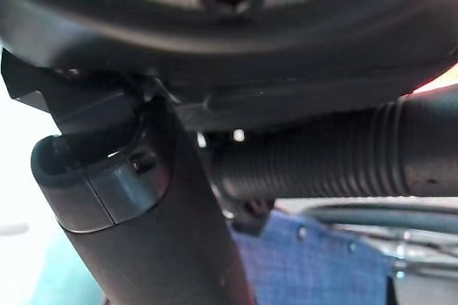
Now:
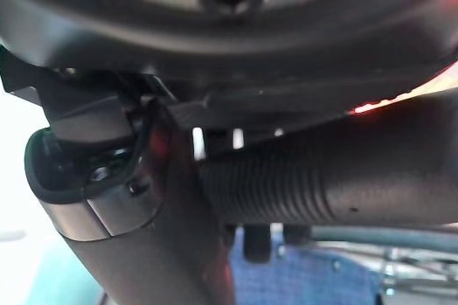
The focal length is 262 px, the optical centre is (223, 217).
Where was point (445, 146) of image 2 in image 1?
out of view
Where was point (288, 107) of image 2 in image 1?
on the gripper
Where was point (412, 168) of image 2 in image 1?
moved
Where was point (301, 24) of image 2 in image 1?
on the gripper
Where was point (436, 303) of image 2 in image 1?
[445, 286]
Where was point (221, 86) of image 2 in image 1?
on the gripper
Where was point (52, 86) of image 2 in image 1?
on the gripper
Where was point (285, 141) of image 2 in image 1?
moved
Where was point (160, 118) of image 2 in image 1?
on the gripper
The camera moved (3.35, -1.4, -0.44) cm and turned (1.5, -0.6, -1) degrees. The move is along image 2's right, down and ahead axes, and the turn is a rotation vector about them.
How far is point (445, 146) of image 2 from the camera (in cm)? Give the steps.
Same point in image 1: out of view, so can't triangulate
Depth by eye: about 6.1 cm
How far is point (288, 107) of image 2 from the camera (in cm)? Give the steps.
Same point in image 1: it moves with the camera, so can't triangulate
Depth by eye: about 6.7 cm
